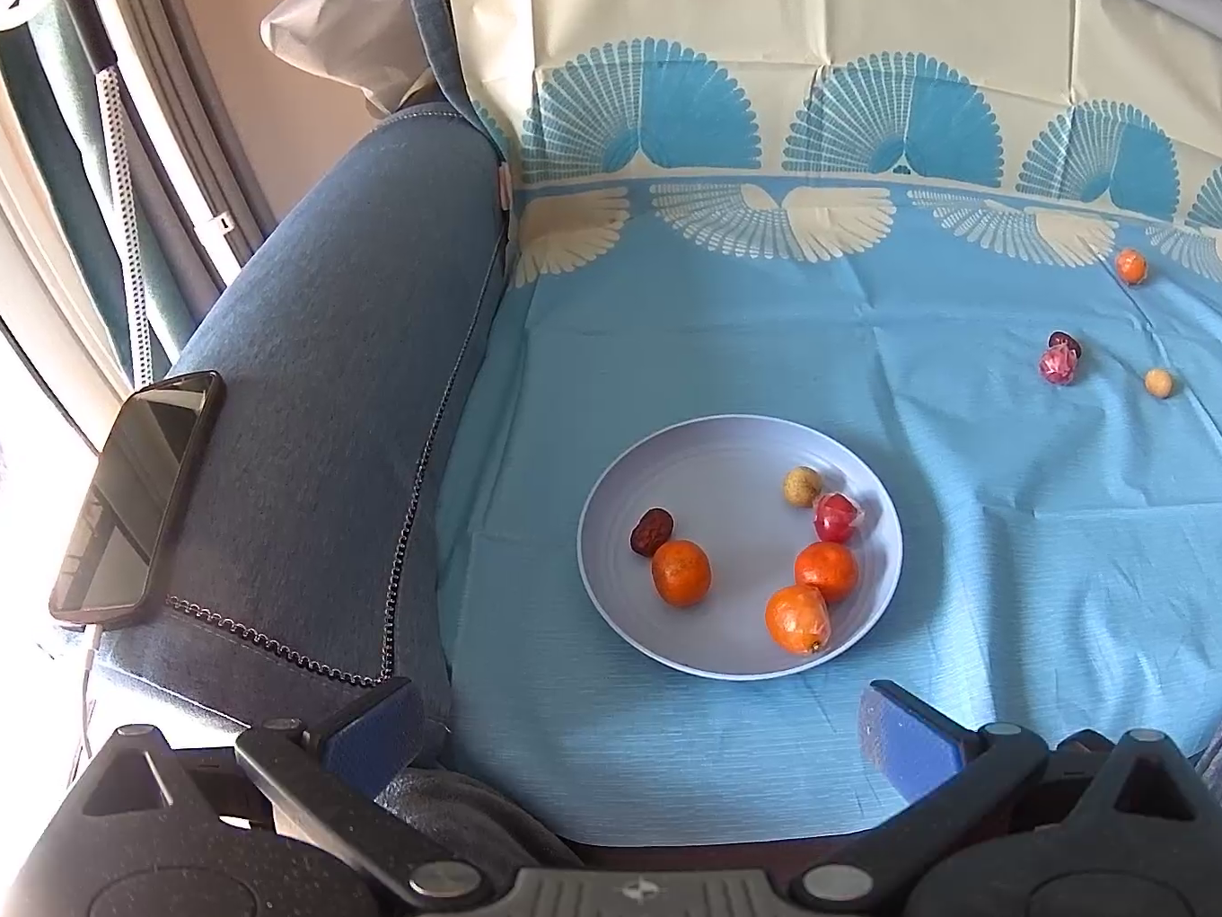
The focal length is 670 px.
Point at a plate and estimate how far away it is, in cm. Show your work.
Position in the image: (720, 652)
Edge pixels: (576, 547), (901, 547)
Size in pixels = 901 - 576 = 325 px
Physical size: about 19.9 cm
Distance from the camera = focal length * physical size / size in pixels = 670 * 19.9 / 325 = 41.0 cm
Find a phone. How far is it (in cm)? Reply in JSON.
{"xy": [132, 499], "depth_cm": 27.1}
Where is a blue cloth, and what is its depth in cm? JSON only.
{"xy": [1070, 553], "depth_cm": 38.8}
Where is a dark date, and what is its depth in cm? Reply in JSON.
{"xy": [650, 531], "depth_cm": 41.6}
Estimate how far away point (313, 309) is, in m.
0.39
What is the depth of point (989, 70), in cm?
56.3
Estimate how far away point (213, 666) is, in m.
0.25
